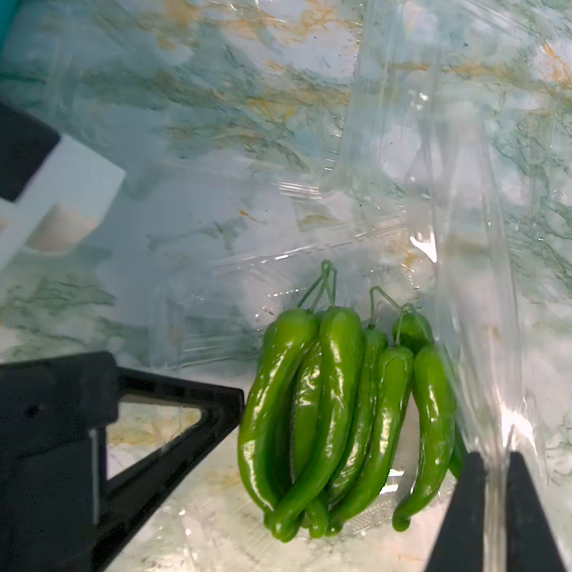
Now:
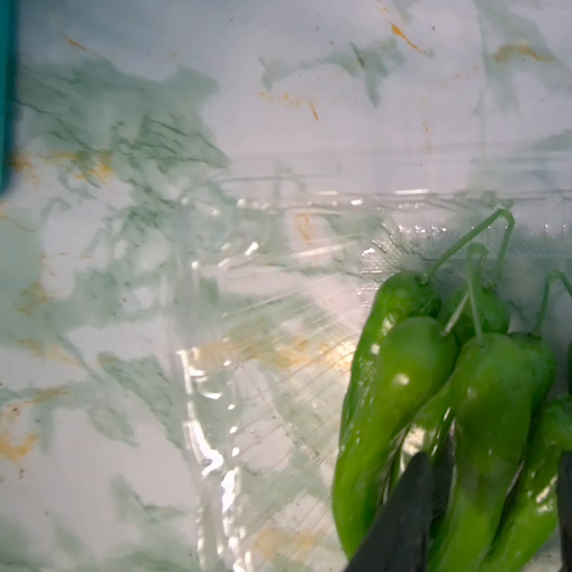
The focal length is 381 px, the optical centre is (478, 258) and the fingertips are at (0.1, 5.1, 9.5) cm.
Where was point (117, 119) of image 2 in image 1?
[14, 284]
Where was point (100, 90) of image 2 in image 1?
[1, 266]
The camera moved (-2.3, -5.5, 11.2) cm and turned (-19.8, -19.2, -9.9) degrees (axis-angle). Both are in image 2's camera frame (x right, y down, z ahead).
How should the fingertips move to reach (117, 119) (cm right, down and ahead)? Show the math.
In image 1: (14, 284)
Lens distortion: small
With the camera's turn undone = (14, 284) rotated by (19.8, 19.2, 9.9) degrees = (240, 105)
Disparity in x = 240 - 117 = 123 px
Pixels from centre = 240 - 478 = -238 px
Depth = (focal length * move right - pixels from centre * move ahead) / disparity = (381 * (-2.3) - (-238) * 11.2) / 123 = (-876.3 - (-2665.6)) / 123 = 1789.3 / 123 = 14.5 cm
Right of the camera ≈ -13.9 cm
Down from the camera ≈ -5.0 cm
Offset = (right, down, depth) - fingertips = (-13.9, -5.0, 14.5) - (0.1, 5.1, 9.5) = (-14.0, -10.1, 5.0) cm
Between the fingers? no
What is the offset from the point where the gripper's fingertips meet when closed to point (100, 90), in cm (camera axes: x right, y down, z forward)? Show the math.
In image 1: (1, 266)
Lens distortion: small
With the camera's turn undone = (1, 266) rotated by (19.8, 19.2, 9.9) degrees = (231, 88)
Disparity in x = 231 - 100 = 131 px
Pixels from centre = 231 - 478 = -247 px
Depth = (focal length * move right - pixels from centre * move ahead) / disparity = (381 * (-2.3) - (-247) * 11.2) / 131 = (-876.3 - (-2766.4)) / 131 = 1890.1 / 131 = 14.4 cm
Right of the camera ≈ -14.4 cm
Down from the camera ≈ -5.9 cm
Offset = (right, down, depth) - fingertips = (-14.4, -5.9, 14.4) - (0.1, 5.1, 9.5) = (-14.5, -11.0, 4.9) cm
Between the fingers? no
